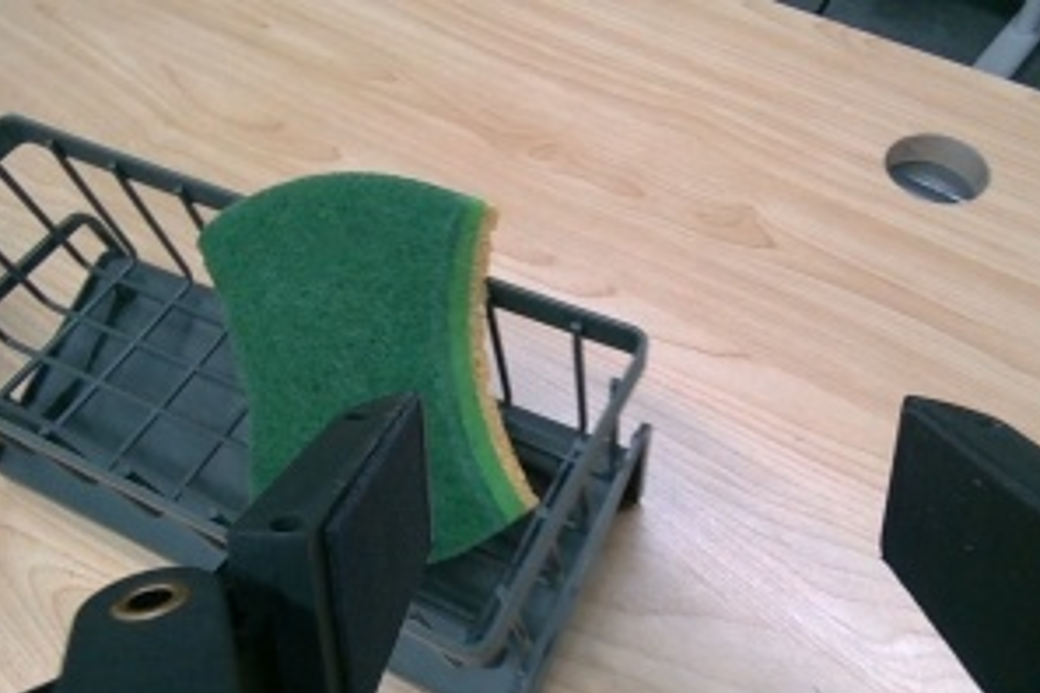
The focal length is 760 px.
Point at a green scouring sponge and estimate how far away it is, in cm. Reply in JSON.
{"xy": [344, 253], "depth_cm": 18.4}
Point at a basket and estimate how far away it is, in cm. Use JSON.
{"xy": [61, 362], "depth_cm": 26.3}
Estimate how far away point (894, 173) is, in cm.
38.9
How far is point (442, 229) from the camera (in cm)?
17.9
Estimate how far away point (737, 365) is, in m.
0.313
